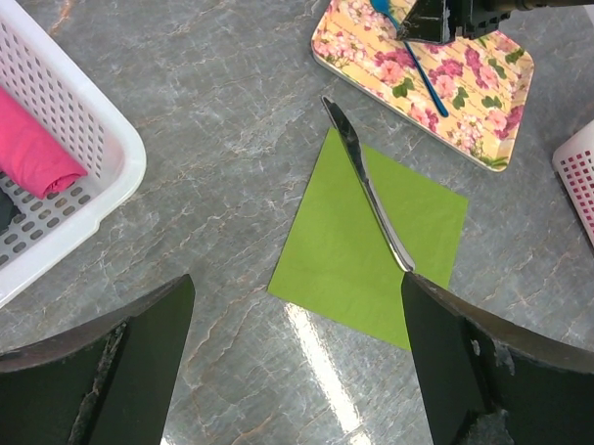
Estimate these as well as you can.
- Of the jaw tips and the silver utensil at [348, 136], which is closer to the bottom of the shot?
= the jaw tips
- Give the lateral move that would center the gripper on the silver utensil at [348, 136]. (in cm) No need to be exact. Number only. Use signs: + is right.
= 6
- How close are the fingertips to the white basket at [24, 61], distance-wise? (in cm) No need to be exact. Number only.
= 28
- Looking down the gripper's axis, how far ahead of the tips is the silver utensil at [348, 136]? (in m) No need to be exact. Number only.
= 0.29
